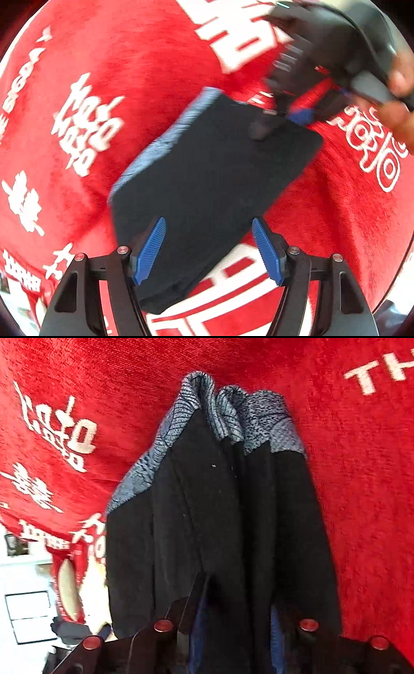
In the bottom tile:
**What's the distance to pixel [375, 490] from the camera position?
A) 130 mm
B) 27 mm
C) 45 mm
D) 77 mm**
A

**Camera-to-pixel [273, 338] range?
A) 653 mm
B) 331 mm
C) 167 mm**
C

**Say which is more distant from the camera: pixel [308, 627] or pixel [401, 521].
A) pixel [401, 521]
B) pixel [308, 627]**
A

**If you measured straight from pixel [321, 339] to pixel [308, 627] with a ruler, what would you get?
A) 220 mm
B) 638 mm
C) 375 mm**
A

